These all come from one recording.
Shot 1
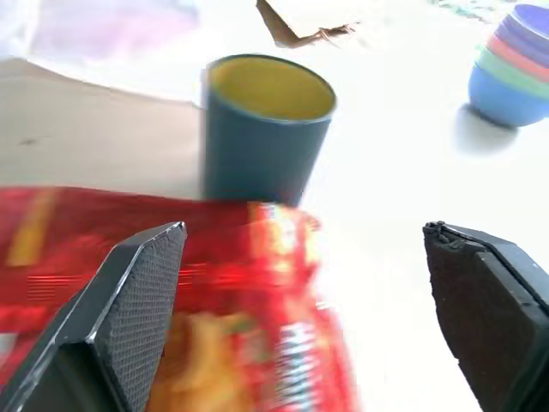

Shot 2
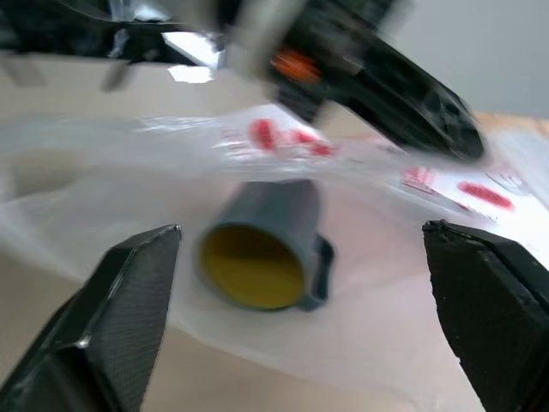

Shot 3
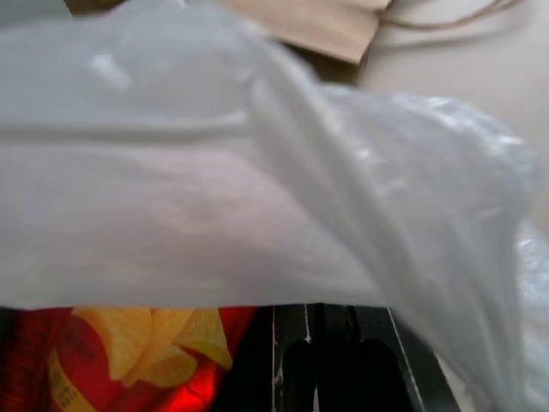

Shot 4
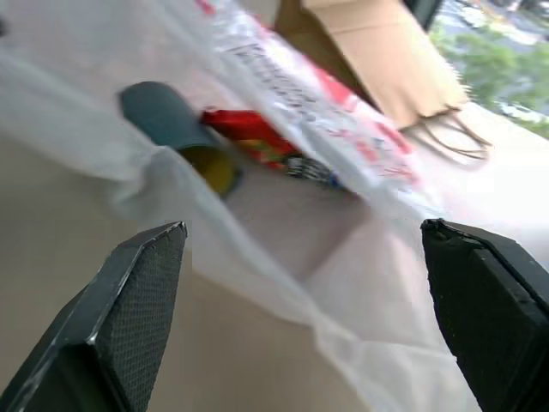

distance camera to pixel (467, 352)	2.9 in
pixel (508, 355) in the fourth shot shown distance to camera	2.4 in
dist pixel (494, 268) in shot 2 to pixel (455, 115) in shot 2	3.9 in
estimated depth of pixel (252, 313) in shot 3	2.7 in
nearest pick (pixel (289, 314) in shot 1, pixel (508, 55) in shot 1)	Pixel (289, 314) in shot 1
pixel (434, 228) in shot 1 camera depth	3.8 in
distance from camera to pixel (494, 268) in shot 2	2.7 in
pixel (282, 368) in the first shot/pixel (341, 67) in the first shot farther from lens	Pixel (341, 67) in the first shot
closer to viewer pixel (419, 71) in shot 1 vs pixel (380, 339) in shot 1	Pixel (380, 339) in shot 1
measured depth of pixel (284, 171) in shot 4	11.6 in
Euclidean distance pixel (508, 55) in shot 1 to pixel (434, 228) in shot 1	14.5 in
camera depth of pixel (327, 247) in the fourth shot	10.1 in
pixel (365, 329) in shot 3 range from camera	2.5 in
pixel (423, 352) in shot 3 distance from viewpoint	2.4 in
